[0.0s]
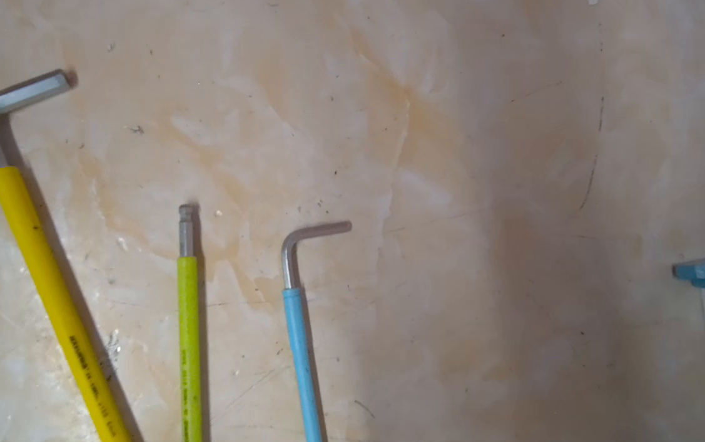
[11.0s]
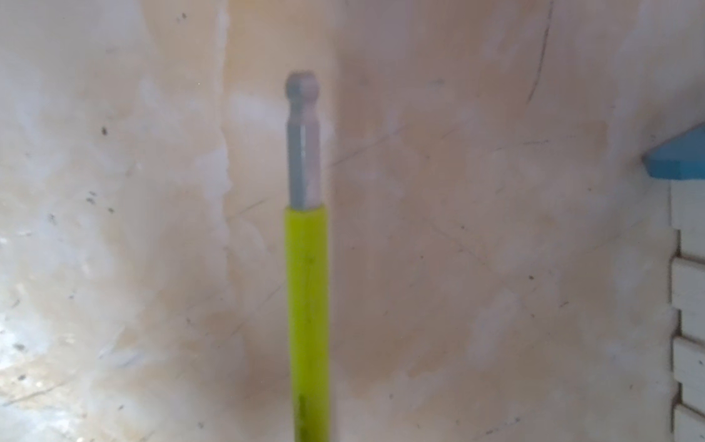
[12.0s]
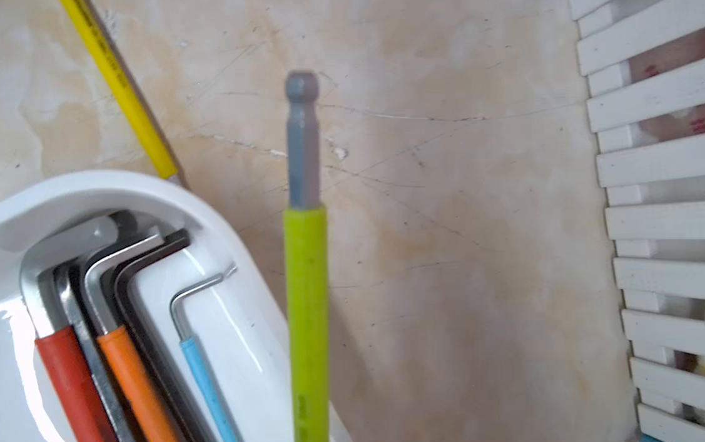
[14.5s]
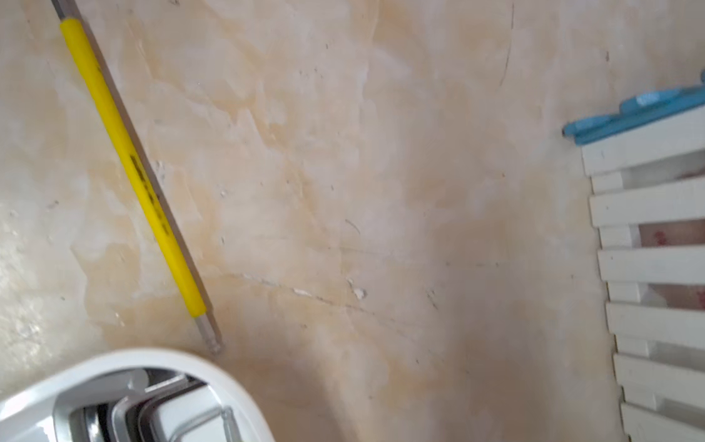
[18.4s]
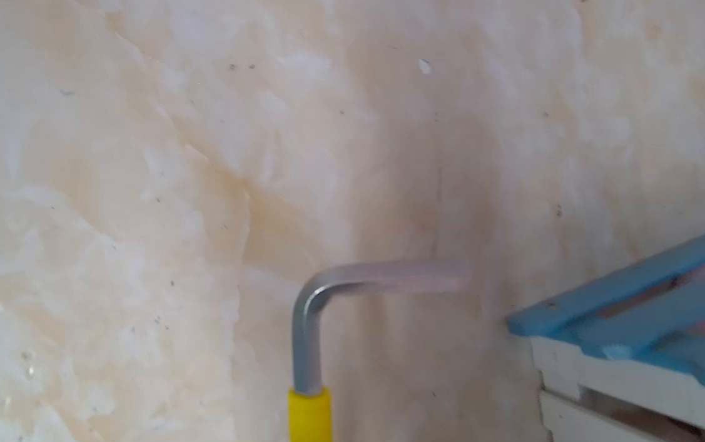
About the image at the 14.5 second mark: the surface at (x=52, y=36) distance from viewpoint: 19.3 cm.
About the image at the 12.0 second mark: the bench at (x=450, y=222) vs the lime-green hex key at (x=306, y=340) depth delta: 17.8 cm.
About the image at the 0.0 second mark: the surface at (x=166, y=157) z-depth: 16.4 cm.
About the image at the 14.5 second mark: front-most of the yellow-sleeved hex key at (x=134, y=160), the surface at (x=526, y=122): The yellow-sleeved hex key at (x=134, y=160).
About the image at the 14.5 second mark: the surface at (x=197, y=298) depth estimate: 19.9 cm.
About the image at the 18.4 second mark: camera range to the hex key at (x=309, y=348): 8.5 cm.
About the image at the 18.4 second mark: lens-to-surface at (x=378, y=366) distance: 17.8 cm.
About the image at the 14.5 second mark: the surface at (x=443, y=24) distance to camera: 26.8 cm.
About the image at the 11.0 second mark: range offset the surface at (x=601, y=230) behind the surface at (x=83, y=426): 5.8 cm.
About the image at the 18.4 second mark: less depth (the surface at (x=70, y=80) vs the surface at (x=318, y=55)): The surface at (x=70, y=80).
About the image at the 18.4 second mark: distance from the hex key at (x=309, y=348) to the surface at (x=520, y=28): 19.0 cm.
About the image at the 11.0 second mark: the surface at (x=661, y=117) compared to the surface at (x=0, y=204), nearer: The surface at (x=0, y=204).
